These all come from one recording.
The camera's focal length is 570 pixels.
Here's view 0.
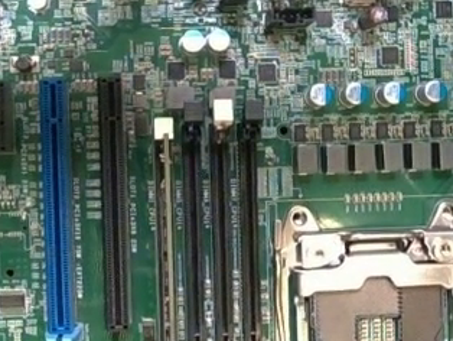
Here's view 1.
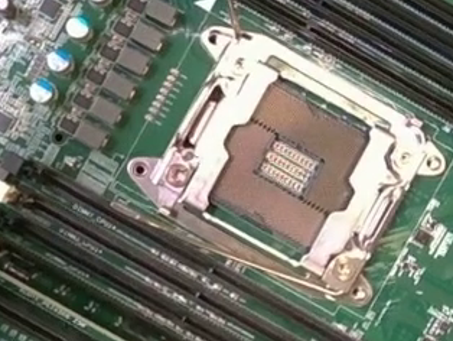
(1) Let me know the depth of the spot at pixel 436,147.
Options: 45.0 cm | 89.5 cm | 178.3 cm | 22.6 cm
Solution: 22.6 cm
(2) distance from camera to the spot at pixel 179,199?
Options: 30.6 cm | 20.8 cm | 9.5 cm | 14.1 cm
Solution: 20.8 cm
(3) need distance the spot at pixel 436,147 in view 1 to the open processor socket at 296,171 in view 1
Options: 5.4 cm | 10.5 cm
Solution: 5.4 cm
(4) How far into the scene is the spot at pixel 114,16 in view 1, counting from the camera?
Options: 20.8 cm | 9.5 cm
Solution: 20.8 cm
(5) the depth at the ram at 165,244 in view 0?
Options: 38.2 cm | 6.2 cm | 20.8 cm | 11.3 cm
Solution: 20.8 cm
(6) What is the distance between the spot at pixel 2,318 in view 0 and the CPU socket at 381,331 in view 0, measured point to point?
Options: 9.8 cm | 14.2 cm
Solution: 14.2 cm
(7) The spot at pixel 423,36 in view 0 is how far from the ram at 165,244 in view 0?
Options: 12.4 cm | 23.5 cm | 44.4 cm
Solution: 12.4 cm
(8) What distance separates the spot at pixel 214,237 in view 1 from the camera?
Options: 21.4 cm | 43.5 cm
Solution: 21.4 cm
